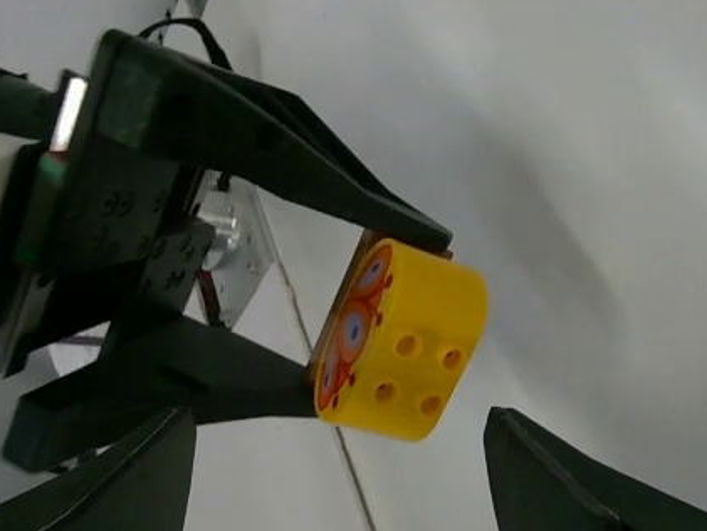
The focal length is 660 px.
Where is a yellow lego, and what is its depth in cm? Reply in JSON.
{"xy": [403, 331], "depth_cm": 19.2}
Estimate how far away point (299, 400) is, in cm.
22.8
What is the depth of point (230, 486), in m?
0.541
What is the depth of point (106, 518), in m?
0.094
